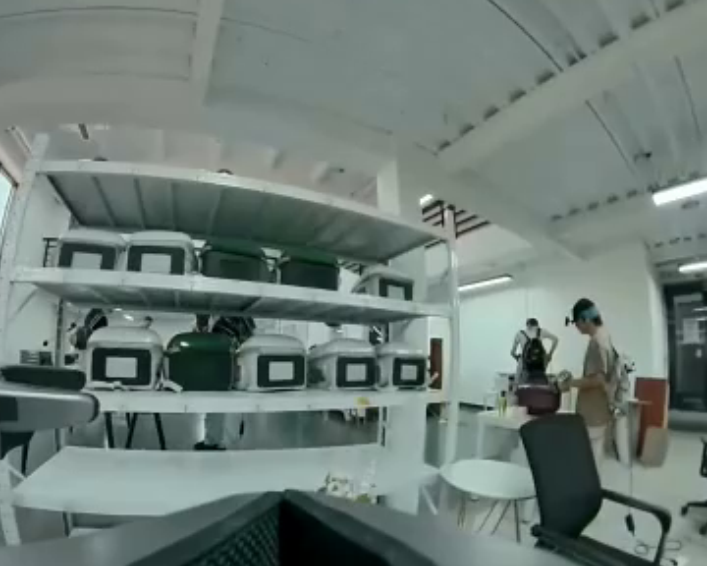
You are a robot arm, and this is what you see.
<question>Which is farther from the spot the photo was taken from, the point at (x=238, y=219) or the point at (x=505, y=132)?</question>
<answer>point at (x=505, y=132)</answer>
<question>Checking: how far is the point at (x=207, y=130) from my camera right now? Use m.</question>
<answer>1.75</answer>
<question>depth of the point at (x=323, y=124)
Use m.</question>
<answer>2.03</answer>
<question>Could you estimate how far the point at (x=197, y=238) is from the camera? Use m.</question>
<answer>1.53</answer>
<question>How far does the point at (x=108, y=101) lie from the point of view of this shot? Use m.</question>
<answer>1.30</answer>
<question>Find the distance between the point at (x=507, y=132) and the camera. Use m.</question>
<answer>2.00</answer>
